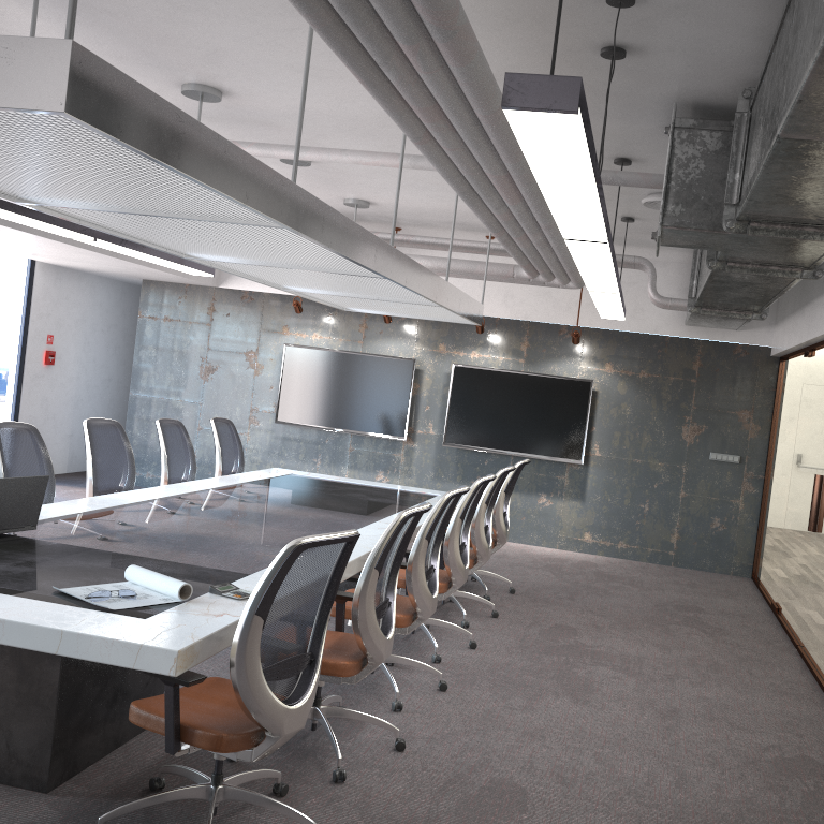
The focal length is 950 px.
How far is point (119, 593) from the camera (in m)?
3.63
